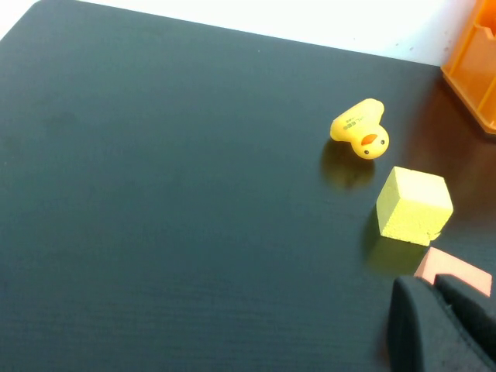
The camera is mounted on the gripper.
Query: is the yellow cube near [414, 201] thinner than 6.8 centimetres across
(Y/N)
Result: Y
